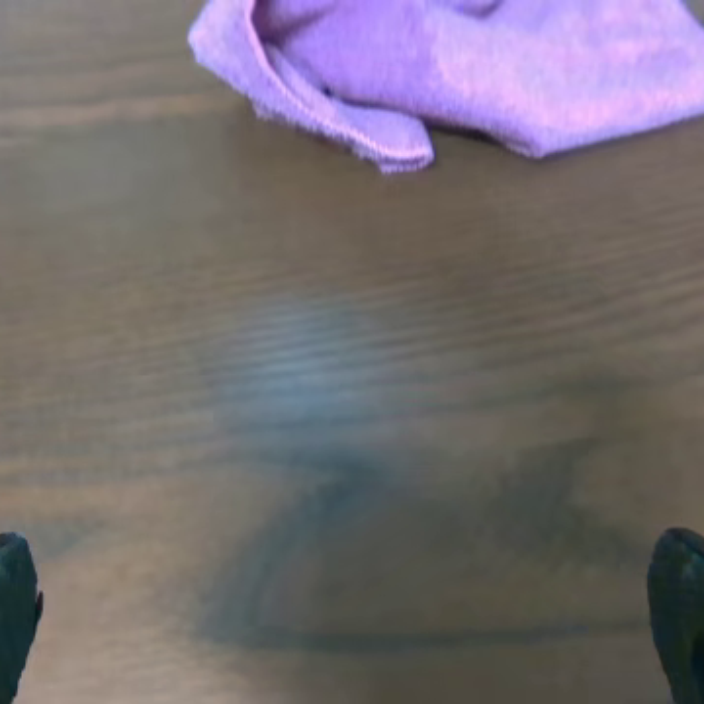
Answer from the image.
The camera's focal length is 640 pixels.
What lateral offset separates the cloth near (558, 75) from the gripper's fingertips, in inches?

3.4 inches to the right.

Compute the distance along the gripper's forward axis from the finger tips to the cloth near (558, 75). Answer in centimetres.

Approximately 19.8 centimetres.

